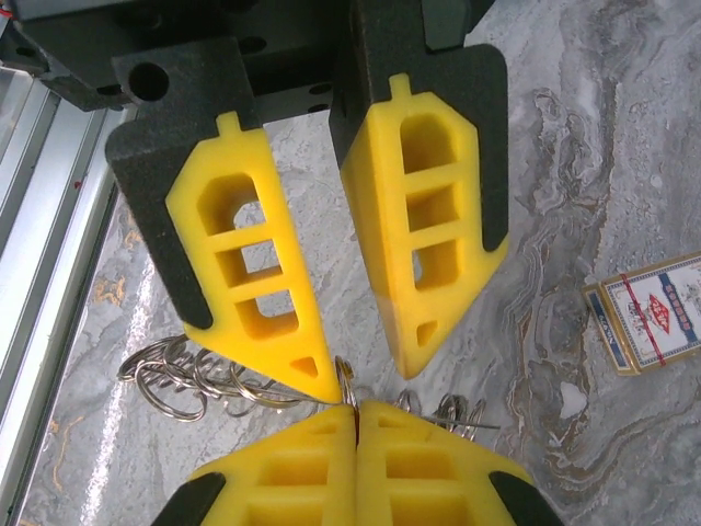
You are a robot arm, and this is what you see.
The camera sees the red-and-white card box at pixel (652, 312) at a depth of 264 millimetres.
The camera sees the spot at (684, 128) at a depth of 332 millimetres.
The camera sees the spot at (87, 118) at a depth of 267 millimetres.
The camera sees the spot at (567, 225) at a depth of 294 millimetres.
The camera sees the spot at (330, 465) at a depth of 67 millimetres.
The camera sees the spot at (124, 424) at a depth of 223 millimetres.
